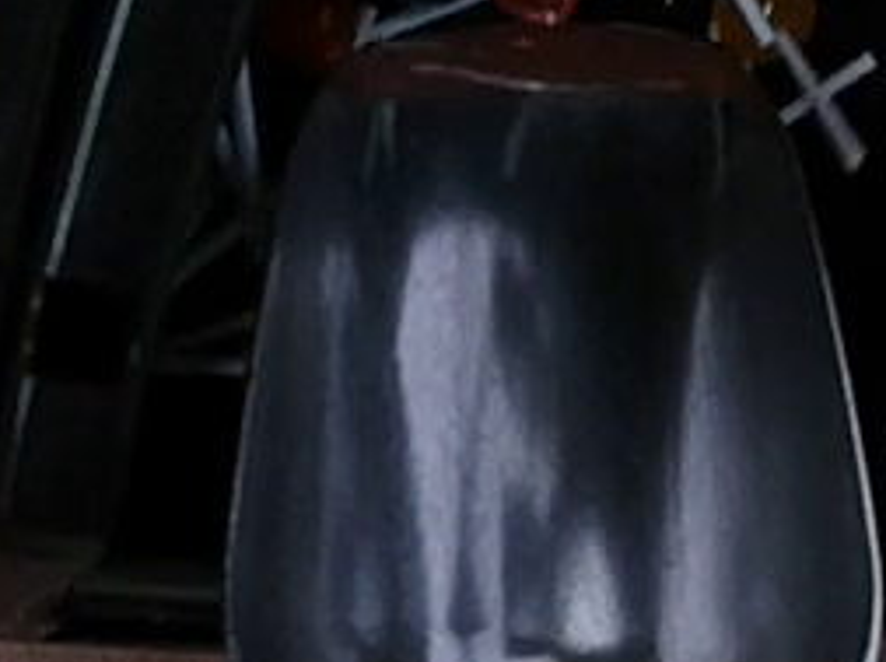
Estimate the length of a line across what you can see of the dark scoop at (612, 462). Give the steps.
Real size ≈ 6.0 cm
Endpoints: (239, 452), (866, 469)
Size in pixels = √((866 - 239)² + (469 - 452)²) = 627 px
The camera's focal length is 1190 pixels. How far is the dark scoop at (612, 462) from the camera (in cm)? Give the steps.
Distance from the camera = focal length × real size / size in pixels = 1190 × 6.0 / 627 = 11.4 cm
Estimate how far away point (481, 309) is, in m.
0.107
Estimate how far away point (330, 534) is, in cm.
10.3
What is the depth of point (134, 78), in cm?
6.9
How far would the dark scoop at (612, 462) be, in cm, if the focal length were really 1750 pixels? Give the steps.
Distance from the camera = focal length × real size / size in pixels = 1750 × 6.0 / 627 = 16.7 cm
